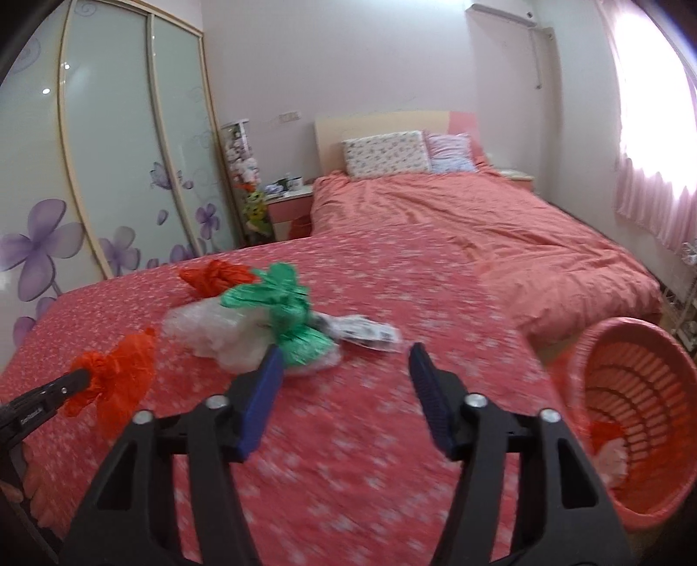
How far apart are the printed wrapper @ x=366, y=333 and the bed @ x=479, y=227 in real space, point to point?
1028mm
I want to know how far the green bag @ x=288, y=305 is from the nightstand @ x=290, y=207.
1942mm
please estimate depth for the bed @ x=479, y=227
1054mm
If you measured straight from the point at x=553, y=172 to the point at x=153, y=151 with a ruler, what would you get?
3653mm
From where this photo was taken, how far away is the green bag @ x=288, y=305?
224mm
How far away from the viewer does the nightstand @ x=290, y=207 sit?
2017mm
Give the depth of the printed wrapper @ x=366, y=333 relative to the camera.
247mm
